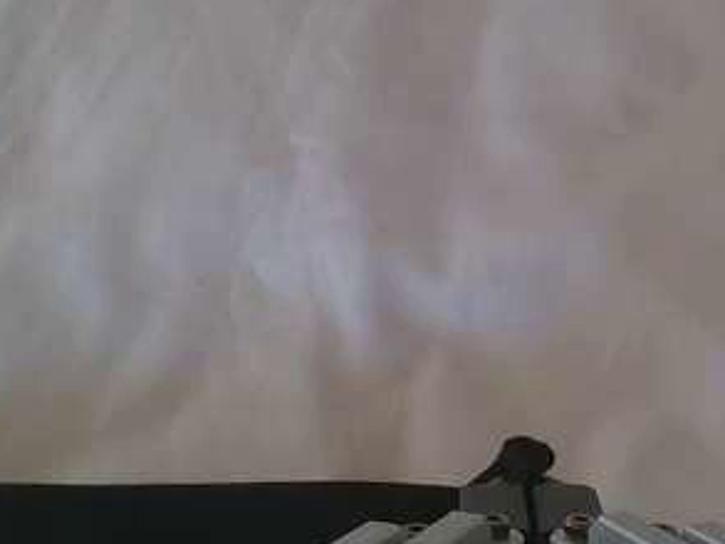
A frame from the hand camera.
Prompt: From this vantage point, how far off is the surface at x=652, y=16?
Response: Approximately 31.2 centimeters.

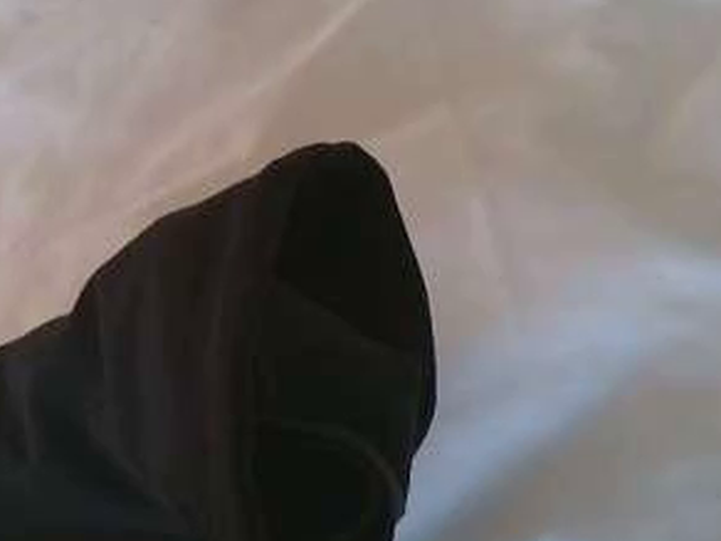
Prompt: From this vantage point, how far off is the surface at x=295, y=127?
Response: Approximately 38.1 centimeters.

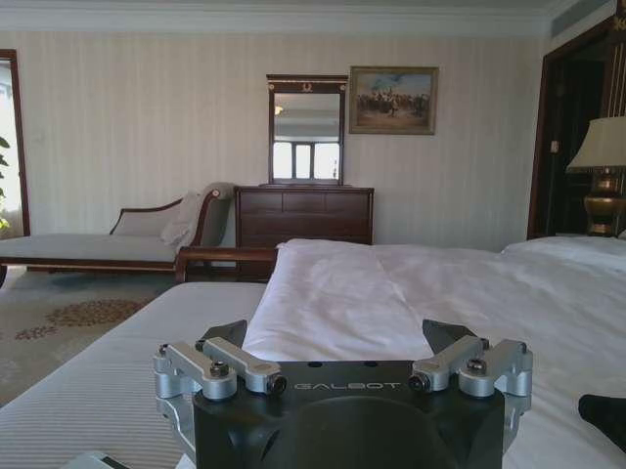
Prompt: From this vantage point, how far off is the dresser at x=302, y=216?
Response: Approximately 323.4 centimeters.

